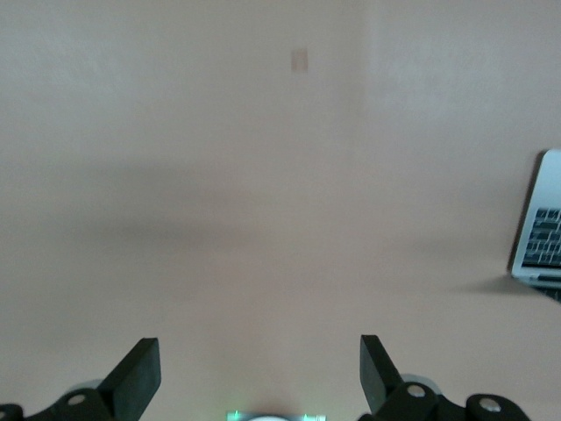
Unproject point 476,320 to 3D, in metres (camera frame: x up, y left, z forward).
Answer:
(-0.189, -0.343, 0.599)

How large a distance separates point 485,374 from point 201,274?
21.94 inches

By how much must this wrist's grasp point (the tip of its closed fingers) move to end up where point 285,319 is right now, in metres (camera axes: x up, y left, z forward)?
(-0.124, -0.014, 0.435)

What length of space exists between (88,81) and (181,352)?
474 mm

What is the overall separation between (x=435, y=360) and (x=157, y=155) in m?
0.604

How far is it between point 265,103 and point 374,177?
202mm

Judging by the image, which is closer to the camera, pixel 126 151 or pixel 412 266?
pixel 126 151

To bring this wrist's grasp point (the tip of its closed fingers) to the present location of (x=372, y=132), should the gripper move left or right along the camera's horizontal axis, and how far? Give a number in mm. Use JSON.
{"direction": "right", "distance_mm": 144}

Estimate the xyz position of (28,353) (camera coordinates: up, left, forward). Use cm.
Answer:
(-25.8, 47.0, 62.2)

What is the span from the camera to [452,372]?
0.629m

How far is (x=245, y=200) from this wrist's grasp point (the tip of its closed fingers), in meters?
0.387

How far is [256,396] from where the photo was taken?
0.647m

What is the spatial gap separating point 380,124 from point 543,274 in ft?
1.249

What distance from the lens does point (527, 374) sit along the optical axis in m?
0.630

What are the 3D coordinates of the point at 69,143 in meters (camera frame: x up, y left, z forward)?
(0.108, 0.326, 0.515)

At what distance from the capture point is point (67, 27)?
47.1 centimetres

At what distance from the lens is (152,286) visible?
0.581 meters

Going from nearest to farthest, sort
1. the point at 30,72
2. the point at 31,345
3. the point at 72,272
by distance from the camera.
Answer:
1. the point at 30,72
2. the point at 72,272
3. the point at 31,345

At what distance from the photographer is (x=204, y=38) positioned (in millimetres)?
474

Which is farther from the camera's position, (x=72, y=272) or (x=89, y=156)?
(x=72, y=272)

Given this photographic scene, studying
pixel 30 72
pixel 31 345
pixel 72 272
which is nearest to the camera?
pixel 30 72

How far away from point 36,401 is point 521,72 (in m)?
1.010

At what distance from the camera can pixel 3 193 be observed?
537 mm

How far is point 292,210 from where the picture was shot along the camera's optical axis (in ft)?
1.781

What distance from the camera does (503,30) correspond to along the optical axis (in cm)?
47.0

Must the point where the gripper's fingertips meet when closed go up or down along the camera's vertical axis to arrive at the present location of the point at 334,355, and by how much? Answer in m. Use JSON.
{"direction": "down", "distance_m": 0.196}

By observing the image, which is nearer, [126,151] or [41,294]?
[126,151]
